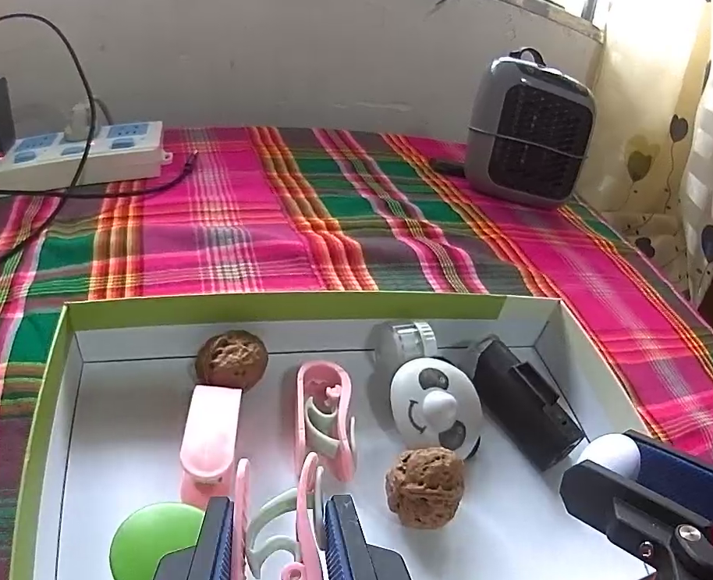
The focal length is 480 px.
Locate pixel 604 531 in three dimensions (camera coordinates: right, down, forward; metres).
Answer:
(0.076, 0.065, 0.115)

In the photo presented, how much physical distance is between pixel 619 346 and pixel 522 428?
0.141 m

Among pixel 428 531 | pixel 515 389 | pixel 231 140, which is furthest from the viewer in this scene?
pixel 231 140

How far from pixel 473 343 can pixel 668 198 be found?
665 millimetres

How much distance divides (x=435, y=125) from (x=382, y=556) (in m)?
0.612

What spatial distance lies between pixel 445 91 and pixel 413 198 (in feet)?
0.963

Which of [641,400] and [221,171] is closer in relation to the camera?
[641,400]

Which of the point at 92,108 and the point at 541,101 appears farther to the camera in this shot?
the point at 541,101

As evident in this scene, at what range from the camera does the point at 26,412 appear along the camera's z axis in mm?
159

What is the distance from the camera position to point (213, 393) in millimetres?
164

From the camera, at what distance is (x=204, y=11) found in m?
0.452

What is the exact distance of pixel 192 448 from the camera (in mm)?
140

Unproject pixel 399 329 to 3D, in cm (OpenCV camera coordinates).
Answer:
(1.8, 1.6, 20.4)

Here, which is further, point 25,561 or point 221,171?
point 221,171

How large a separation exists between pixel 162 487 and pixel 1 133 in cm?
33.1

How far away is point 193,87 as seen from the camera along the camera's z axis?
19.51 inches

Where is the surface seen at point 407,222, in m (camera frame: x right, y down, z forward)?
(0.037, -0.048, 0.342)

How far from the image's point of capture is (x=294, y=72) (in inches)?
20.78

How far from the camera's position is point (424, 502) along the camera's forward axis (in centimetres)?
14.5

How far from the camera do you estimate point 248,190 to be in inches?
13.67

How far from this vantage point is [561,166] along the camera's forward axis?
0.410m

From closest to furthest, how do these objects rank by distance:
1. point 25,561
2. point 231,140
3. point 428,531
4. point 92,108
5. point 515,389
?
point 25,561, point 428,531, point 515,389, point 92,108, point 231,140

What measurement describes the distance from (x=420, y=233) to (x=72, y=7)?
1.428ft
